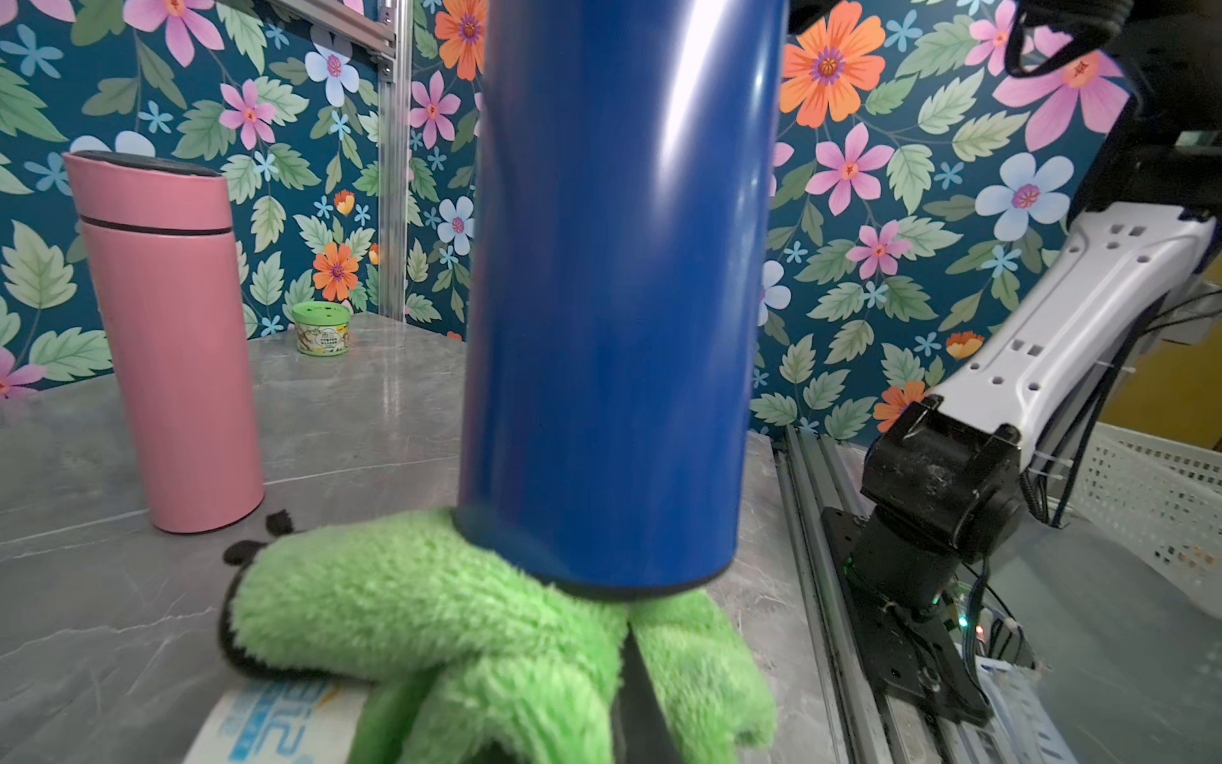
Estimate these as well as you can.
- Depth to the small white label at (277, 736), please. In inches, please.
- 2.8 inches.
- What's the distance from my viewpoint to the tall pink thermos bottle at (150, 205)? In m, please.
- 0.223 meters.
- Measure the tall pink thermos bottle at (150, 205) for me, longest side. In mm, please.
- 221 millimeters.
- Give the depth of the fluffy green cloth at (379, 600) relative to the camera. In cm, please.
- 7.3 centimeters.
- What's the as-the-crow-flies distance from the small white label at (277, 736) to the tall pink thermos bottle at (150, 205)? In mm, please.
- 275 millimeters.
